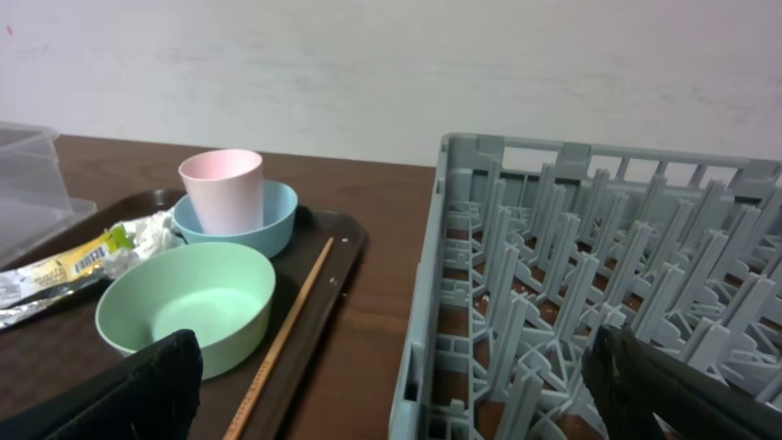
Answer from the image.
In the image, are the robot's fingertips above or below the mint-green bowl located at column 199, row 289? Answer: below
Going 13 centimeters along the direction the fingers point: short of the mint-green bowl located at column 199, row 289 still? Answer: yes
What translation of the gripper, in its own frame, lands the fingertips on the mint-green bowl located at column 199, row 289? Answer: left: 16.1 centimeters, down: 12.3 centimeters, forward: 20.8 centimeters
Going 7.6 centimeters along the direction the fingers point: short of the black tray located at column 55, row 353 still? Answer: yes
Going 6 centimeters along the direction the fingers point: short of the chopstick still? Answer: yes
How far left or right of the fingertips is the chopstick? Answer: left: 9.0 centimeters
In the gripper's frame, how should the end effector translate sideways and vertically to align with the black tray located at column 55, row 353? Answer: left: 24.6 centimeters, down: 14.0 centimeters
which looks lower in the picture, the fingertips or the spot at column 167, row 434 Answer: the spot at column 167, row 434
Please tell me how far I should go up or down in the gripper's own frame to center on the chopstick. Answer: down: 14.4 centimeters
